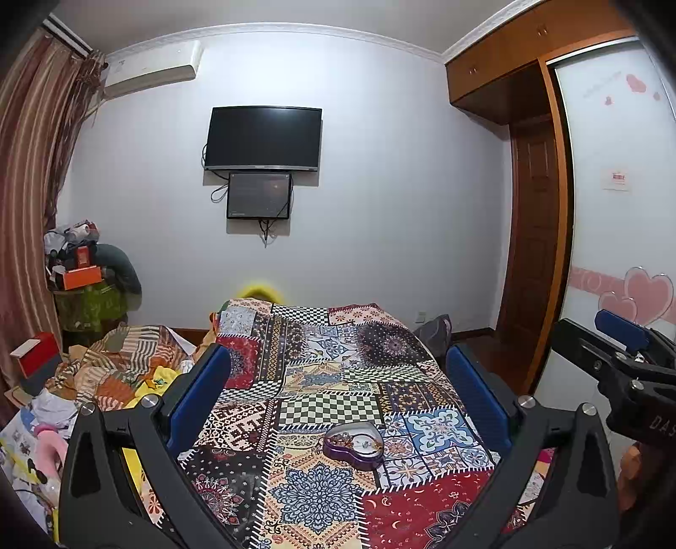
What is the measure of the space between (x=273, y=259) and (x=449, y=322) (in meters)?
1.355

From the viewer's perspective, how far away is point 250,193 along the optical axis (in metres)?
1.486

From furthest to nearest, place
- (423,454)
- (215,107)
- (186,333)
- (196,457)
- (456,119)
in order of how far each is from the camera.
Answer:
(456,119) > (215,107) > (186,333) > (423,454) > (196,457)

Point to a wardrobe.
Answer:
[613, 210]

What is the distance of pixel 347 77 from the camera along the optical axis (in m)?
1.518

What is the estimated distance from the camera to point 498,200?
1.977 metres

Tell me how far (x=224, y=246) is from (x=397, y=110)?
1.578 metres

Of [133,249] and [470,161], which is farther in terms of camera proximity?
[470,161]

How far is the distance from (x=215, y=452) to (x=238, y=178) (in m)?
1.492

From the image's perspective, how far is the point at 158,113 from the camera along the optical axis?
4.159ft

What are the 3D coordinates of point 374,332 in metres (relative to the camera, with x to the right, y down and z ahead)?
(0.138, 0.239, 0.997)

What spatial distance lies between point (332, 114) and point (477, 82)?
112.7 centimetres

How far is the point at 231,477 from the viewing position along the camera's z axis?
0.274 meters

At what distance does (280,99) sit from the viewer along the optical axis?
1463mm

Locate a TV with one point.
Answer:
(262,139)

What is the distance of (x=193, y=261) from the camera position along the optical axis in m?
1.542

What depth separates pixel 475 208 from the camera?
1.933 metres

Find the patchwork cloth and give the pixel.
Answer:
(338, 380)

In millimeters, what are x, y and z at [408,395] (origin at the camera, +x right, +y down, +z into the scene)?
(164, 295, 554)

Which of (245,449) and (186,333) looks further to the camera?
(186,333)

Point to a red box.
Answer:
(36,355)

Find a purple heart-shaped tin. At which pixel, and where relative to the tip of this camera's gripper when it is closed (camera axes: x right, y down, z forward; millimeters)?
(354, 446), offset (24, 249, 224)
